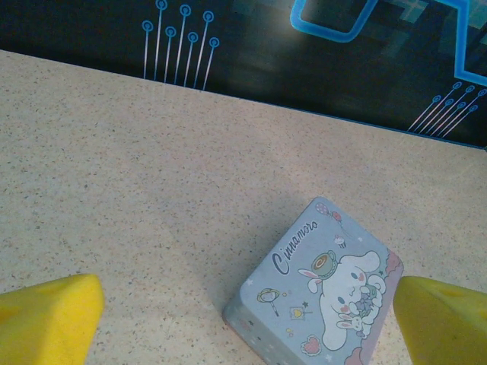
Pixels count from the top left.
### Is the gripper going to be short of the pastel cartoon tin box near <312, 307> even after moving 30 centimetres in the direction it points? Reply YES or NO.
NO

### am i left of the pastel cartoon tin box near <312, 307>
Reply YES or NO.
YES

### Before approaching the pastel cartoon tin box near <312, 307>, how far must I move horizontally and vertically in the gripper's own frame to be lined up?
6.1 centimetres right, then 15.6 centimetres down

